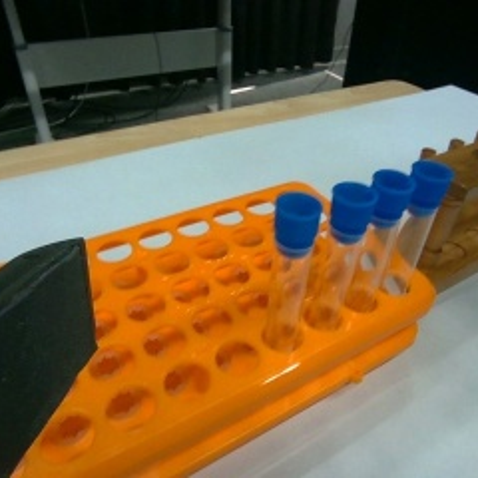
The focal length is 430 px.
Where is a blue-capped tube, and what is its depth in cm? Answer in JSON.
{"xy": [295, 204], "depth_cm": 14.7}
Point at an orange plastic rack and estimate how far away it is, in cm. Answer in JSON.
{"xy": [184, 387], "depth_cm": 17.2}
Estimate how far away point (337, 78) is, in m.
2.517
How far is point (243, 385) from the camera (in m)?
0.168
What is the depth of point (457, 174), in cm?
23.6
